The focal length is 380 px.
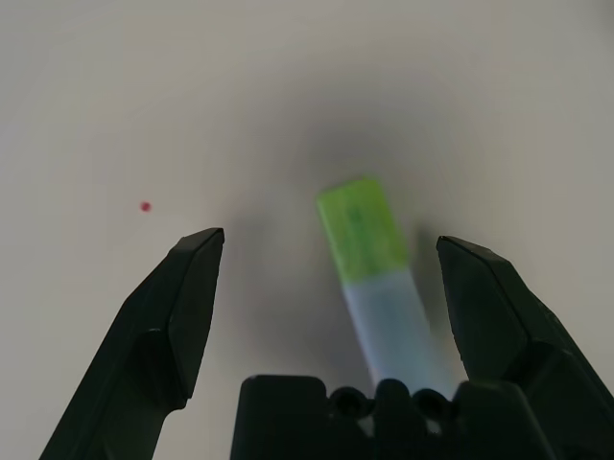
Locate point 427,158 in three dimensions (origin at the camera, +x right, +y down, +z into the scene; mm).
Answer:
(45, -28, 141)

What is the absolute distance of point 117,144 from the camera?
0.163m

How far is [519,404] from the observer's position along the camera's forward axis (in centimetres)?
6.1

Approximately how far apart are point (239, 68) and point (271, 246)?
76 mm

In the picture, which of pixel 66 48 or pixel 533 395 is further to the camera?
pixel 66 48

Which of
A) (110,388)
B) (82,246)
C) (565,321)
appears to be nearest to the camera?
(110,388)

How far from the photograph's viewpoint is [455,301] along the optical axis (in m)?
0.108

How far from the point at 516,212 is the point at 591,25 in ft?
0.236

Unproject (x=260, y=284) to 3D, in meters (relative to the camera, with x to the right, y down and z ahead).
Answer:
(-0.018, 0.020, 0.148)

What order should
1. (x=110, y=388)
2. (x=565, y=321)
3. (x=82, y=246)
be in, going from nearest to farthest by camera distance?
(x=110, y=388)
(x=565, y=321)
(x=82, y=246)

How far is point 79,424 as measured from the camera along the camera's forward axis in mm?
60

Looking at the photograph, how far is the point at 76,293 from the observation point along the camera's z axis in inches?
6.28

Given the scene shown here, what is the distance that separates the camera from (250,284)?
14.8 centimetres

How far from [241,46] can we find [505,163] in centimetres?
11.4

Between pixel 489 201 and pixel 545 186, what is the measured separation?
0.020 m

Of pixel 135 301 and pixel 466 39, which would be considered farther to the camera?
pixel 466 39

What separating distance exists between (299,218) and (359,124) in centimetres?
4.3

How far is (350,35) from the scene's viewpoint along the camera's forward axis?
0.150 m

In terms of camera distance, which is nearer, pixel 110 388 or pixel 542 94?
pixel 110 388

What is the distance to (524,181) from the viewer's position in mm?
134

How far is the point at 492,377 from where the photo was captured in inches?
3.38

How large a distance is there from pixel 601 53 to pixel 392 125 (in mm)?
76

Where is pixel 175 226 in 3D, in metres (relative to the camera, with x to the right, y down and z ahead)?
(-0.054, -0.002, 0.156)
